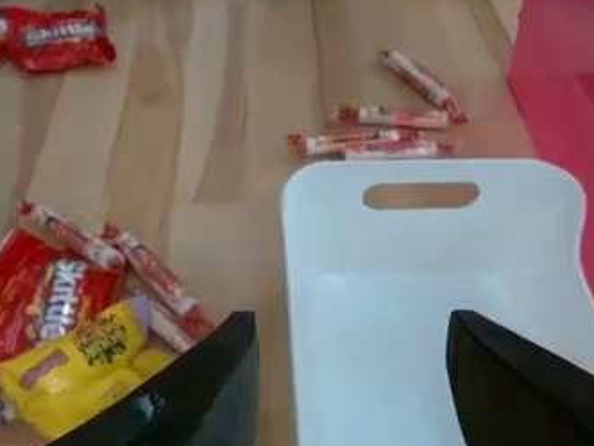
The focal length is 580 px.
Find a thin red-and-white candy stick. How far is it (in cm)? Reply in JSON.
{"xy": [95, 249], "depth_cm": 30.7}
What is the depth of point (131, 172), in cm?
36.3
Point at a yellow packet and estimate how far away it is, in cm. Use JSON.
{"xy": [56, 411], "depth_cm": 24.4}
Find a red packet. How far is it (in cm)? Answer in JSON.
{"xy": [59, 42], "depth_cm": 42.7}
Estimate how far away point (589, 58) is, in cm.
46.2
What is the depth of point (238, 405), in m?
0.084
